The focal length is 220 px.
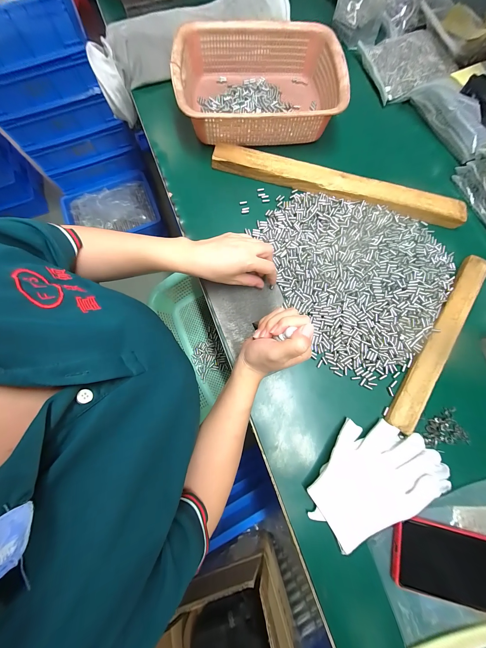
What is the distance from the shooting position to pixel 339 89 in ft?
1.26

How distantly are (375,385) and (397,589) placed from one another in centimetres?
23.8

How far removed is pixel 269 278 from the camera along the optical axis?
0.34 m

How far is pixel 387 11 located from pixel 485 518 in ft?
3.13

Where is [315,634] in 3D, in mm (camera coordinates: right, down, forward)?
(145, 618, 446)

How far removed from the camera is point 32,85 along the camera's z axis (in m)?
0.71

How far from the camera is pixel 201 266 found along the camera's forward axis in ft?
1.00

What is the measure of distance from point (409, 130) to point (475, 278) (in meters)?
0.36

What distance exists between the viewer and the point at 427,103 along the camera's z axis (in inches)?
17.29

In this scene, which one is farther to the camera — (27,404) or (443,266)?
(443,266)

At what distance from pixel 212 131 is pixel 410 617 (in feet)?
2.45

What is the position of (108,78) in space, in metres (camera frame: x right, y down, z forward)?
(-0.267, -0.490, 0.447)

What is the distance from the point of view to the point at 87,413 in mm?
170

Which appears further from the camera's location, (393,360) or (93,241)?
(393,360)

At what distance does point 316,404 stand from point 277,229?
0.29 metres

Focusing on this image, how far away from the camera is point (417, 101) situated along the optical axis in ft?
1.48

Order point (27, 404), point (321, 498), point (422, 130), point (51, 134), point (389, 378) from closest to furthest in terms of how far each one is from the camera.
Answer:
point (27, 404)
point (321, 498)
point (389, 378)
point (422, 130)
point (51, 134)

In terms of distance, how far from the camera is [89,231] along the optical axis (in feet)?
1.00

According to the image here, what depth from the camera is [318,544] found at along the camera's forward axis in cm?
28.3

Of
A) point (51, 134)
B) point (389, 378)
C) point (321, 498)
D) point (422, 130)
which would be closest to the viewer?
point (321, 498)

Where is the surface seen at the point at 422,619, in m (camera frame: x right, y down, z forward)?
(0.213, 0.349, 0.265)

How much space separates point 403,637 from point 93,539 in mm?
394
